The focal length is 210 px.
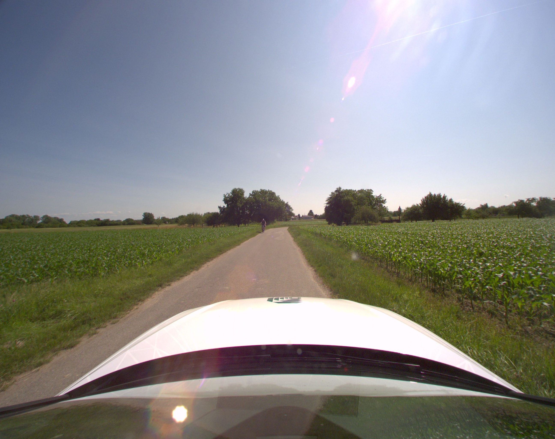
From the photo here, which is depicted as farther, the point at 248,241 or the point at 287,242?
the point at 248,241

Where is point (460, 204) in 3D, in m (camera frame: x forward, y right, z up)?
(63.59, 54.83, 4.27)

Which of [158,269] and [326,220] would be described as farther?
[326,220]

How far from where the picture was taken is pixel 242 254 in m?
9.72

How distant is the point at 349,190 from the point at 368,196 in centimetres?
1410

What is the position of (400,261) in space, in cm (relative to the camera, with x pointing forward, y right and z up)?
(682, 393, -139)

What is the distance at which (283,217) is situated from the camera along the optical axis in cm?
6731

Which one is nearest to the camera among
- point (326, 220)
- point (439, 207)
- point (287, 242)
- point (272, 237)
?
point (287, 242)

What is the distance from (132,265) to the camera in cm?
948

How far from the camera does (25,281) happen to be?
8.09 meters

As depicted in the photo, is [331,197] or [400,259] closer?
[400,259]

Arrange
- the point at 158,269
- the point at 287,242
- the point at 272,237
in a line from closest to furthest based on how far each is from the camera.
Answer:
the point at 158,269
the point at 287,242
the point at 272,237

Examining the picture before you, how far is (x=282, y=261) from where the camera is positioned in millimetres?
7723

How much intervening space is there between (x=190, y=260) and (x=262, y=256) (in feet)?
9.28

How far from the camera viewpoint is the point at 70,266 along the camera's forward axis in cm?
957

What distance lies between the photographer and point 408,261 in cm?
627

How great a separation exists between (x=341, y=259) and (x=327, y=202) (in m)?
49.0

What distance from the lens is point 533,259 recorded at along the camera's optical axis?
7446 millimetres

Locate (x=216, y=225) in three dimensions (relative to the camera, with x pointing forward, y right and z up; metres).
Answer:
(70.05, -21.87, -2.46)

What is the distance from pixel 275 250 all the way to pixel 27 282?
9.97 metres

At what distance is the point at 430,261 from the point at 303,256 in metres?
4.35

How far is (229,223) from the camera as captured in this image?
6905cm

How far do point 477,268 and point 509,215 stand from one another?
95.7m
